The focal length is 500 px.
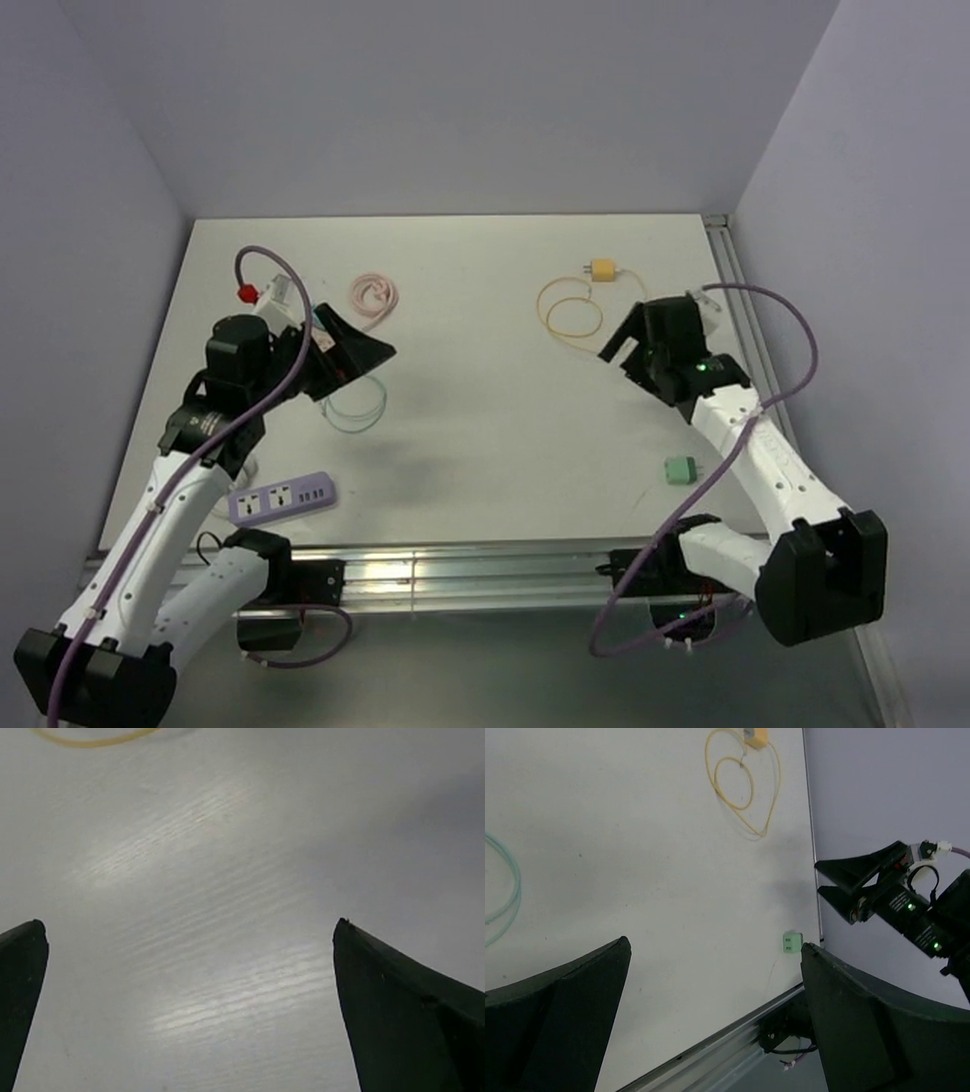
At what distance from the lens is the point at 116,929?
30.4 cm

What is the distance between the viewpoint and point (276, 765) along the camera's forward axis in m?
0.251

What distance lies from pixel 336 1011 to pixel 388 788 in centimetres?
11.9

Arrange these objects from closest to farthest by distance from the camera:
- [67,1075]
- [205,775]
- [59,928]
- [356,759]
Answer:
[356,759] → [205,775] → [59,928] → [67,1075]

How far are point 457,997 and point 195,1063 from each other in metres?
0.241

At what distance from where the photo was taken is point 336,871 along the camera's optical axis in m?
0.256

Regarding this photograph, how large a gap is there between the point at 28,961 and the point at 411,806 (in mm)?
184

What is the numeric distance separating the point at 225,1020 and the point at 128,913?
8.5 centimetres

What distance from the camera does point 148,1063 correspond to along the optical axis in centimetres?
32.1

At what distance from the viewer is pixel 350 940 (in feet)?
0.439

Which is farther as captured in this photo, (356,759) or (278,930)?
(278,930)

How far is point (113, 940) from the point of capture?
307 mm

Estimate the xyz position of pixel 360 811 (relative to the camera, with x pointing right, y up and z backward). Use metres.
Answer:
(0.057, 0.048, -0.245)

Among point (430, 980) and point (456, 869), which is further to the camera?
point (456, 869)

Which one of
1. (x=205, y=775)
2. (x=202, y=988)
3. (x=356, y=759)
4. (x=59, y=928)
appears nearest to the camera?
(x=356, y=759)

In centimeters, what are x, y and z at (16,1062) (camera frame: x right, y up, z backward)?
(-5.8, -3.9, -12.6)

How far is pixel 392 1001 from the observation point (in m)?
0.105

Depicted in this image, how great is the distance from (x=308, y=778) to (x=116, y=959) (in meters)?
0.159

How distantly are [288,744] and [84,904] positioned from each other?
6.17 inches

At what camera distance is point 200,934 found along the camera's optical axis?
288 mm

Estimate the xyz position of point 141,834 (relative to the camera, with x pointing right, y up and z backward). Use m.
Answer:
(-0.058, 0.044, -0.283)

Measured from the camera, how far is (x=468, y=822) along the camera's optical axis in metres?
0.233

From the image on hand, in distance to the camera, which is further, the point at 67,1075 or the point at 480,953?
the point at 67,1075
